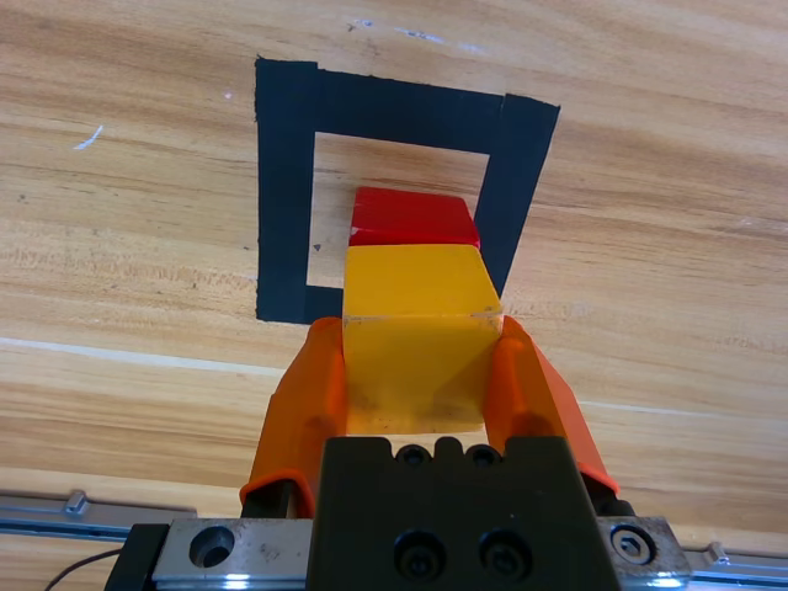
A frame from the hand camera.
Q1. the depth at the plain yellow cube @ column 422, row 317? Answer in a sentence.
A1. Looking through the camera, the plain yellow cube @ column 422, row 317 is about 4.8 inches away.

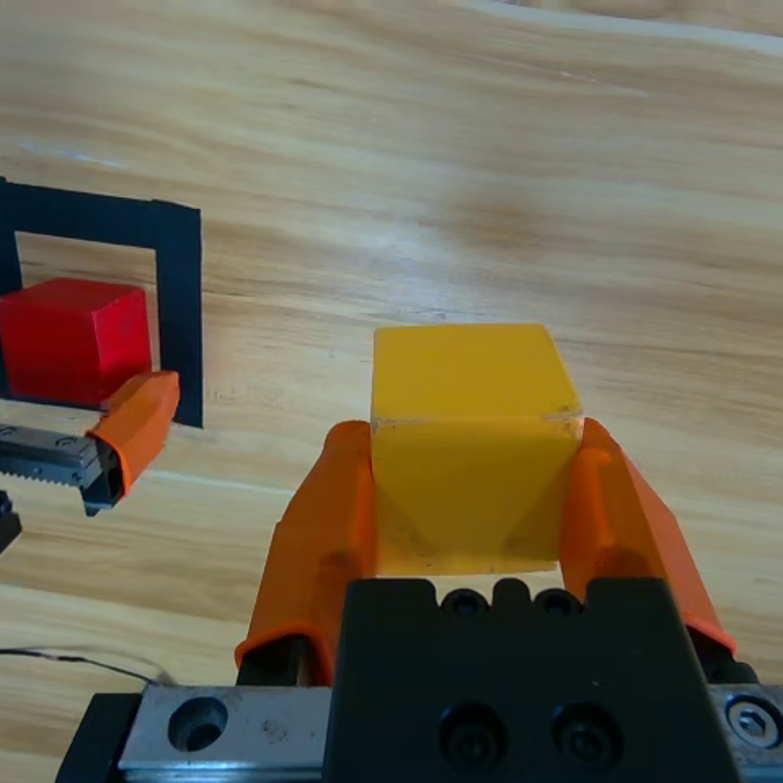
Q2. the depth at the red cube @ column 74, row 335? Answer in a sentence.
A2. Looking through the camera, the red cube @ column 74, row 335 is about 9.6 inches away.

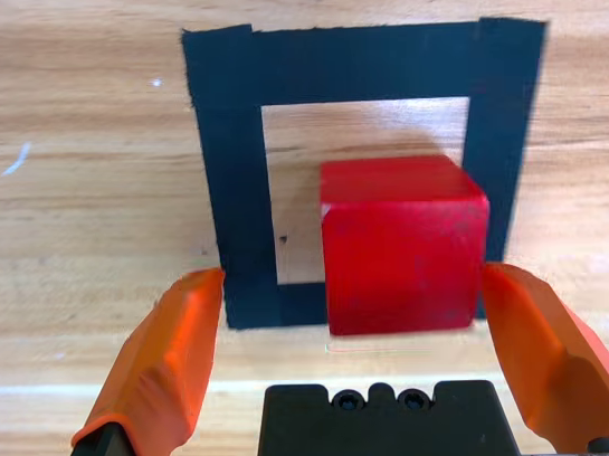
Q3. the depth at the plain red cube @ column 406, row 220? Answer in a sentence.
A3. Looking through the camera, the plain red cube @ column 406, row 220 is about 4.1 inches away.

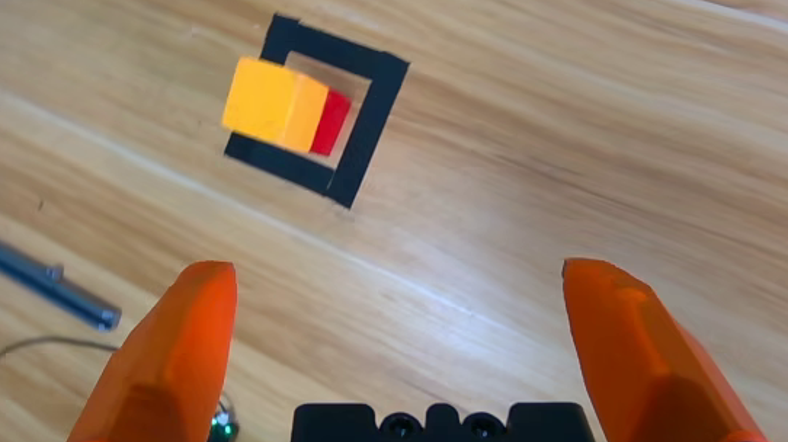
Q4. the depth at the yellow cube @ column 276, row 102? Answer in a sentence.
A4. Looking through the camera, the yellow cube @ column 276, row 102 is about 12.0 inches away.

